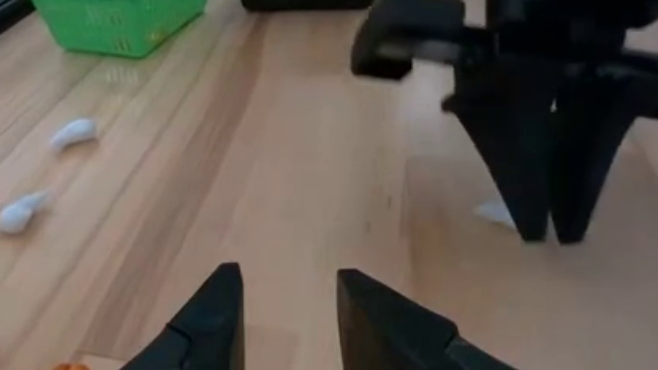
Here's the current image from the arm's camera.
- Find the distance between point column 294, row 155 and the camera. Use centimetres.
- 31.8 cm.
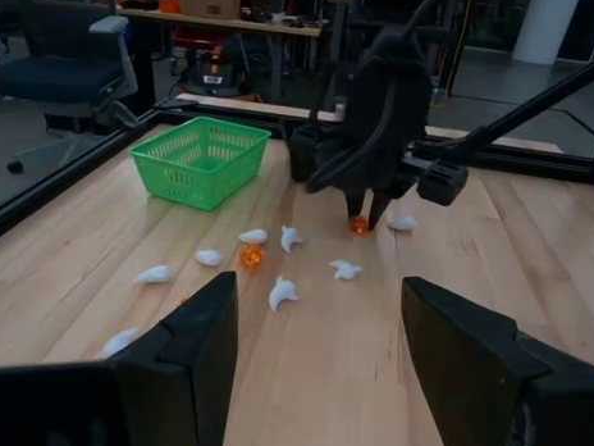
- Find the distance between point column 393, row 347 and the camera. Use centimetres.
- 32.4 cm.
